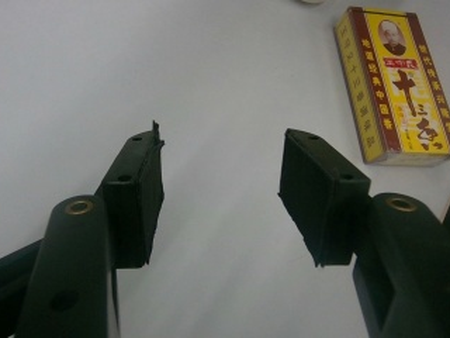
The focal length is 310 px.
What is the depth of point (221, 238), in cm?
17.7
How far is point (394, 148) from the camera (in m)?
0.191
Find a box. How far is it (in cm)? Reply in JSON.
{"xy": [408, 135], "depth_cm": 19.6}
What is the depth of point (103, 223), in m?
0.070
